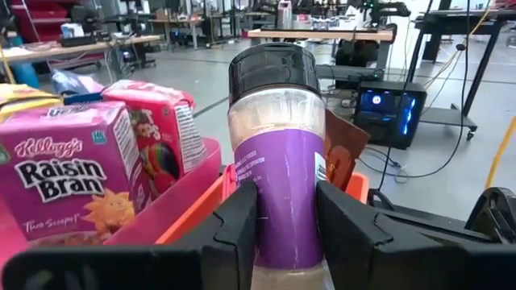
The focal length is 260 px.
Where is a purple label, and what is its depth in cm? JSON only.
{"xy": [278, 156], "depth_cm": 9.8}
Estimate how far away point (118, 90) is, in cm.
20.7
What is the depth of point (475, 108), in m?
2.78
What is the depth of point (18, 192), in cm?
15.7
